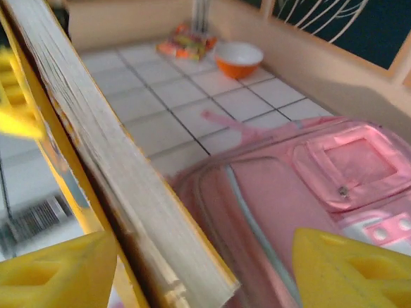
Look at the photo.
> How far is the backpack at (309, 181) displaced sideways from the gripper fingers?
Close to 14.6 centimeters to the right.
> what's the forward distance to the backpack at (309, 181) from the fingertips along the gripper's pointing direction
Looks like 23.5 centimeters.
